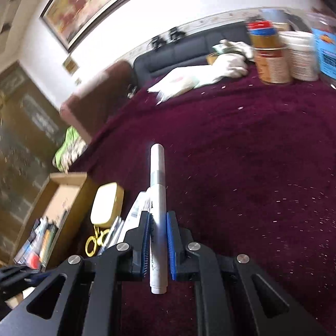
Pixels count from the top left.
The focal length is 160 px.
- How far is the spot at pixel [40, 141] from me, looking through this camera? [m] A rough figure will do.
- Depth: 2.31 m.
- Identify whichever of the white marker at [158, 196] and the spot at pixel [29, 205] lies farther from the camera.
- The spot at pixel [29, 205], I'd say.
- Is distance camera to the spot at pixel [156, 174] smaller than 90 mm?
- nope
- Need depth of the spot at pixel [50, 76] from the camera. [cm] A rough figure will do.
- Roughly 193 cm from the viewpoint.
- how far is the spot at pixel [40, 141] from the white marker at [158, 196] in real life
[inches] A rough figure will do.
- Best guess: 131 in.
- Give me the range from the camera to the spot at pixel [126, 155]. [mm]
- The camera is 307 mm from the spot at pixel [126, 155].
